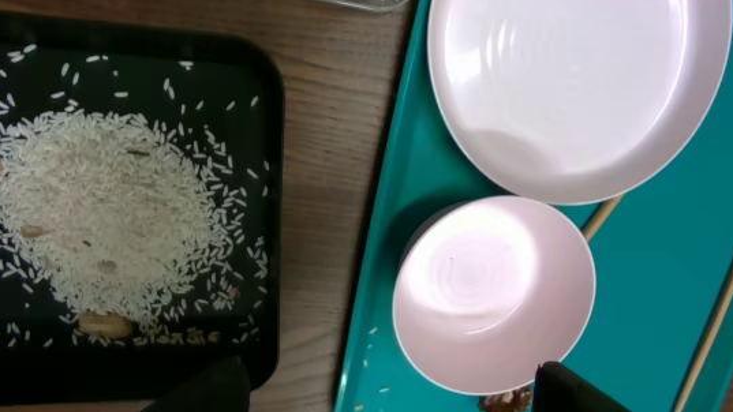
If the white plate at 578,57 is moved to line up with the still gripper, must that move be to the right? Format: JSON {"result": false}
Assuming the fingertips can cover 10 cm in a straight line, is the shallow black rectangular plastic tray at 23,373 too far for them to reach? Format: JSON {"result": true}
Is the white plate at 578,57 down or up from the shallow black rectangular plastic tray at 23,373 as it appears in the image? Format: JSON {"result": "up"}
